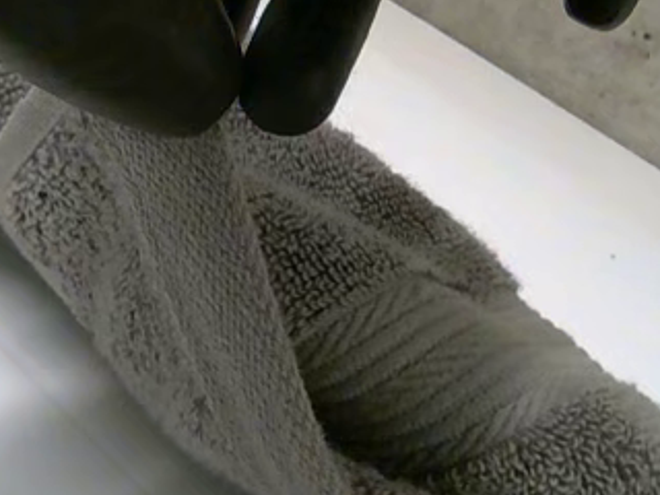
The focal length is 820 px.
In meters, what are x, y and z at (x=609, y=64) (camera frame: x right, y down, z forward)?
(0.212, -0.140, 0.624)

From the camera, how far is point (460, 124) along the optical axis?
54.9 centimetres

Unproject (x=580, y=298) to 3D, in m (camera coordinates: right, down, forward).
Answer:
(0.131, 0.026, 0.438)

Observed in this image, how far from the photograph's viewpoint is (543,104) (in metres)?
0.63

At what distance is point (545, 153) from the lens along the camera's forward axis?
0.56 metres

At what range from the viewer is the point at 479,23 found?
2.176 feet

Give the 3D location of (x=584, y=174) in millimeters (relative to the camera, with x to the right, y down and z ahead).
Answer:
(172, -50, 562)

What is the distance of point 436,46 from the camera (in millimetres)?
645

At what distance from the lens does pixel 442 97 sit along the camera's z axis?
0.57 metres

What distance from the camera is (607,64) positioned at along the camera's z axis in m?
0.62

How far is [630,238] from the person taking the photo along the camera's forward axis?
513mm

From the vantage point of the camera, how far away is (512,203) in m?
0.49
